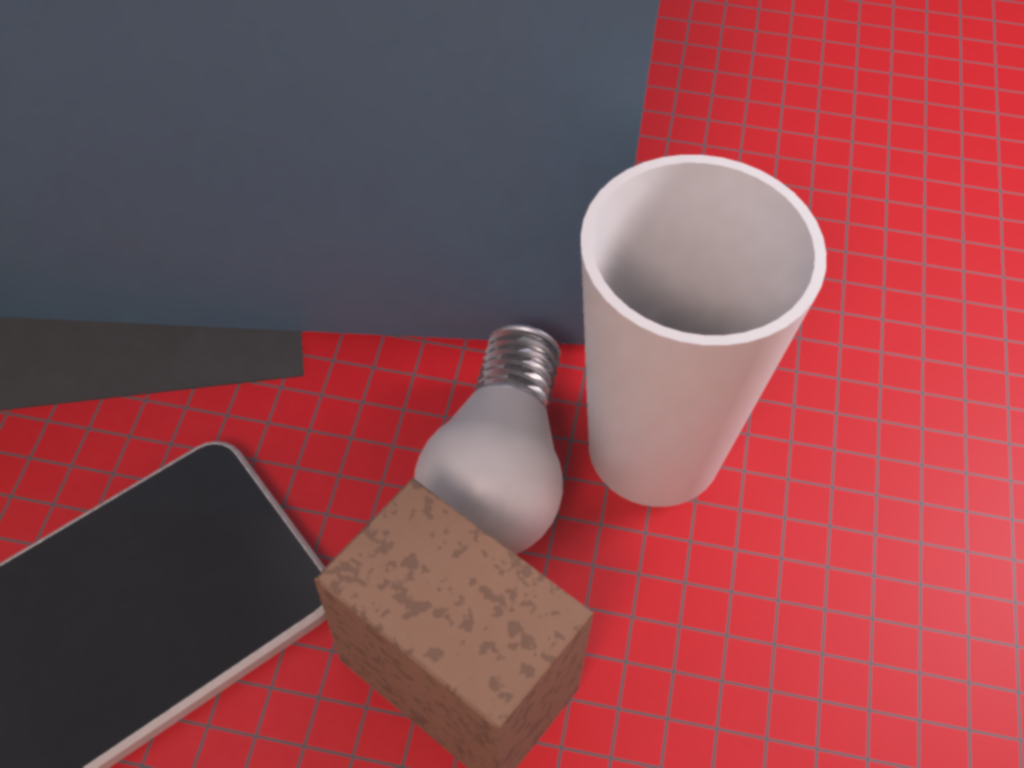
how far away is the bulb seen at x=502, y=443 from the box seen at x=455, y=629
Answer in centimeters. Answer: ~7.0 cm
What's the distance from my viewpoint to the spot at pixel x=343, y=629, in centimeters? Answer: ~32.9 cm
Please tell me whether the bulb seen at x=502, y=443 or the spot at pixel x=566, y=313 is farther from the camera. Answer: the spot at pixel x=566, y=313
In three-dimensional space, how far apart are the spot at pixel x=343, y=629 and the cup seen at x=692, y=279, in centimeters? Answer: ~15.1 cm
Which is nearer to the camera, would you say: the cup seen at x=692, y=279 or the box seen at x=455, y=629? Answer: the box
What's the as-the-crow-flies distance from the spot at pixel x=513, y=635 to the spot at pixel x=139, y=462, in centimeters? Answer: ~16.7 cm
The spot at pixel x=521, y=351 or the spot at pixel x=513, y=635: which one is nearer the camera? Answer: the spot at pixel x=513, y=635
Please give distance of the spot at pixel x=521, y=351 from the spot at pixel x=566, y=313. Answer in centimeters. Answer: ~3.5 cm
